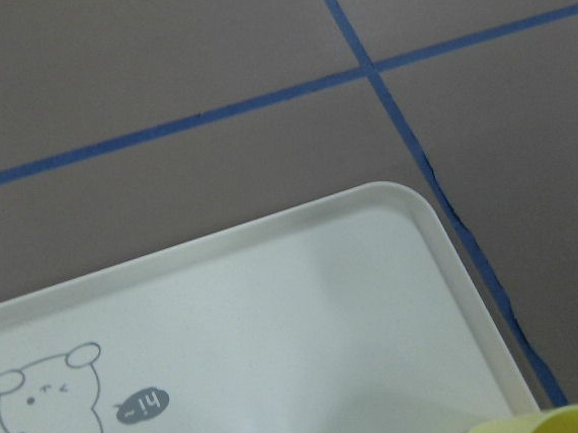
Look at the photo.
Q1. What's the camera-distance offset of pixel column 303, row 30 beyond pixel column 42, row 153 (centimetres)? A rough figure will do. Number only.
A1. 5

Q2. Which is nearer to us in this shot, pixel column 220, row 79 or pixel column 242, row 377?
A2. pixel column 242, row 377

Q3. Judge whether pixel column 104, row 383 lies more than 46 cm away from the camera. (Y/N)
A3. N

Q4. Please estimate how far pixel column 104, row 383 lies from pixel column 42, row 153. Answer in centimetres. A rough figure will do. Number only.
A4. 16

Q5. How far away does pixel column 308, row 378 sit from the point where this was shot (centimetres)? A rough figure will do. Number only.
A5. 27

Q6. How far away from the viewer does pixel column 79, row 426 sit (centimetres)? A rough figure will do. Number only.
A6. 25

